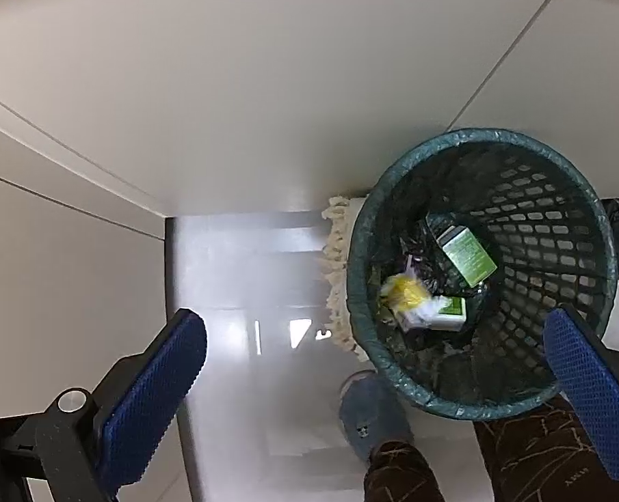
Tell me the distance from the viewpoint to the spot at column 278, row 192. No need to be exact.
600 millimetres
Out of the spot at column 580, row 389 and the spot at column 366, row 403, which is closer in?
the spot at column 580, row 389
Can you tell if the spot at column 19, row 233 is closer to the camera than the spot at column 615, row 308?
yep
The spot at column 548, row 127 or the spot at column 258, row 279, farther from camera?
the spot at column 258, row 279
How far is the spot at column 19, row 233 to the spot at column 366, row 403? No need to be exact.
693 millimetres
